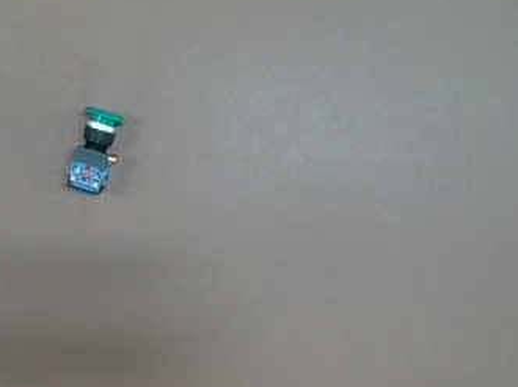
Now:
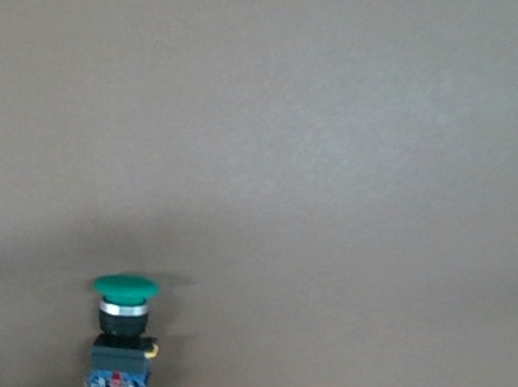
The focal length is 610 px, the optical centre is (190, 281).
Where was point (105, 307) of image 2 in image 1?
[89, 122]
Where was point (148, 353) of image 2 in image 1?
[110, 157]
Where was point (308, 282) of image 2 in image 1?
[218, 139]
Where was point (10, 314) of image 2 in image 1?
[27, 121]
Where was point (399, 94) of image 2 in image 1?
[294, 32]
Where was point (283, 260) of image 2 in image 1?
[205, 122]
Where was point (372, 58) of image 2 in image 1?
[282, 7]
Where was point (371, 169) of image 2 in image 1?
[269, 75]
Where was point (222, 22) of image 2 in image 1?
out of view
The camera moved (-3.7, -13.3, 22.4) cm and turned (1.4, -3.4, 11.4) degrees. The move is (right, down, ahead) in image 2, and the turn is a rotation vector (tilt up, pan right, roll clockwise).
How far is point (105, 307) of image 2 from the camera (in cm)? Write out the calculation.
Same point in image 1: (89, 122)
Lens distortion: small
Corrected for the turn = (89, 122) rotated by (-1.4, 3.4, -11.4) degrees = (99, 158)
Disparity in y = 158 - 307 = -149 px
Pixels from centre = 158 - 281 = -123 px
Depth = (focal length · move down - pixels from centre · move ahead) / disparity = (610 · (-13.3) - (-123) · 22.4) / (-149) = (-8113 - (-2755.2)) / (-149) = -5357.8 / (-149) = 36.0 cm
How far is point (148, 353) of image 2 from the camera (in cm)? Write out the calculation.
Same point in image 1: (110, 157)
Lens distortion: small
Corrected for the turn = (110, 157) rotated by (-1.4, 3.4, -11.4) degrees = (125, 188)
Disparity in y = 188 - 353 = -165 px
Pixels from centre = 188 - 281 = -93 px
Depth = (focal length · move down - pixels from centre · move ahead) / disparity = (610 · (-13.3) - (-93) · 22.4) / (-165) = (-8113 - (-2083.2)) / (-165) = -6029.8 / (-165) = 36.5 cm
